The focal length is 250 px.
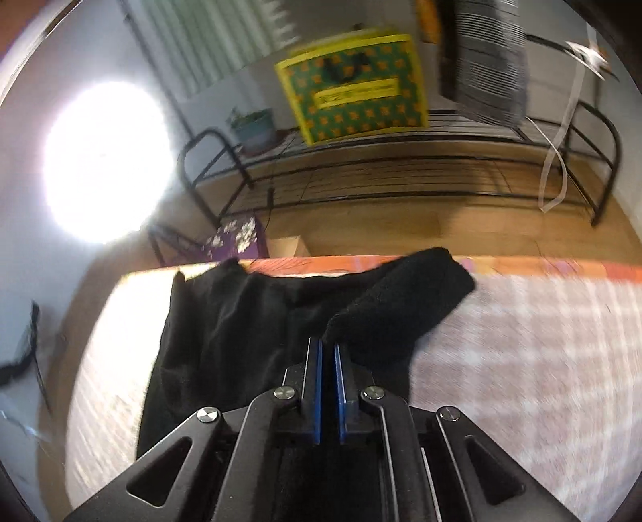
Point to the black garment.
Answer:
[401, 309]

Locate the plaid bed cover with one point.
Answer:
[542, 341]

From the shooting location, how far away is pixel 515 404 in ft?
0.378

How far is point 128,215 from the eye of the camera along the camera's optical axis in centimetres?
38.6

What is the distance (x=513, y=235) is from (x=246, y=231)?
764 millimetres

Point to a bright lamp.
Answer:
(104,161)

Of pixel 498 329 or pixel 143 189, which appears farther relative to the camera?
pixel 143 189

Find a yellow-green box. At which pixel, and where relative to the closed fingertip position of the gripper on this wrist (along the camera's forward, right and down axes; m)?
(353, 84), offset (0.329, 0.072, -0.495)

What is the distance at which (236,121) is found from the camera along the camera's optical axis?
2.238 feet

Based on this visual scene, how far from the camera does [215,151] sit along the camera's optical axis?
0.852 metres

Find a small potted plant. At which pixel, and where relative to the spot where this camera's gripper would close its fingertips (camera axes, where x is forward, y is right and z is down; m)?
(255, 129), offset (0.549, -0.220, -0.514)

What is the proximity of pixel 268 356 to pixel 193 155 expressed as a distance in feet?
3.153

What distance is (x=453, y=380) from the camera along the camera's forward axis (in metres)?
0.140

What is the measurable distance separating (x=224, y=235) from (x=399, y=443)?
647mm

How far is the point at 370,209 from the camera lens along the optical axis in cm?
78.2

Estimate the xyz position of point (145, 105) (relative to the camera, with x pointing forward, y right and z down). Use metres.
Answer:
(0.292, -0.339, -0.328)

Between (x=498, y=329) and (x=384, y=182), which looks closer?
(x=498, y=329)

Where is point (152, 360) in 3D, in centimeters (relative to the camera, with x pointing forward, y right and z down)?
(25.4, -22.2, 10.8)

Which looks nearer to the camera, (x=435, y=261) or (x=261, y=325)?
(x=435, y=261)

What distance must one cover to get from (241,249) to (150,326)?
0.997 feet

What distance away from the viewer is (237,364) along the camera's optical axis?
0.661 feet

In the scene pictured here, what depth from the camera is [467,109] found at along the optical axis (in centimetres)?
35.2

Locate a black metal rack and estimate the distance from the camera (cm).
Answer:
(401, 177), 81.7 cm
